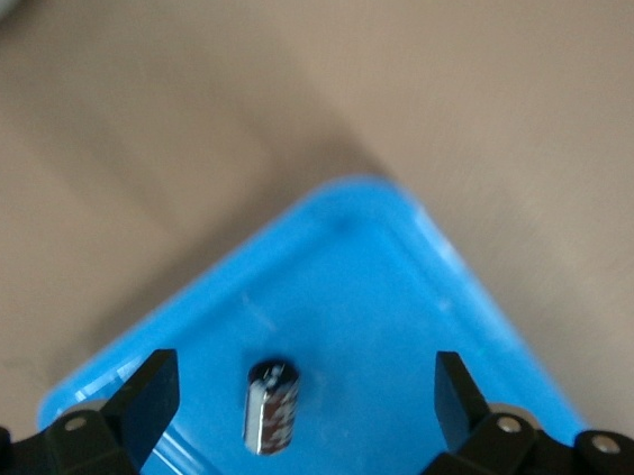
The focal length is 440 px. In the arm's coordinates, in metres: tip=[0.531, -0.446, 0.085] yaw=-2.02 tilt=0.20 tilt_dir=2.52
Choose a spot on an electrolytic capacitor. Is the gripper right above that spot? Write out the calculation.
Electrolytic capacitor: at (272, 405)
Spot straight below the gripper: (320, 276)
Offset right in the image ≈ -0.031 m
Offset up in the image ≈ -0.081 m
Image right, in the arm's axes = (cos(yaw), sin(yaw)) = (cos(-2.02), sin(-2.02)) = (-0.434, -0.901)
Image up, in the arm's axes = (-sin(yaw), cos(yaw)) = (0.901, -0.434)
Move = offset right × image right + offset up × image up = -0.031 × (-0.434, -0.901) + (-0.081) × (0.901, -0.434) = (-0.060, 0.063) m
Goal = tip + move = (0.531, -0.446) + (-0.060, 0.063) = (0.471, -0.383) m
Length of the move = √((-0.060)² + 0.063²) = 0.087 m
Lined up (within 0.02 m)? 0.087 ≥ 0.02, so no
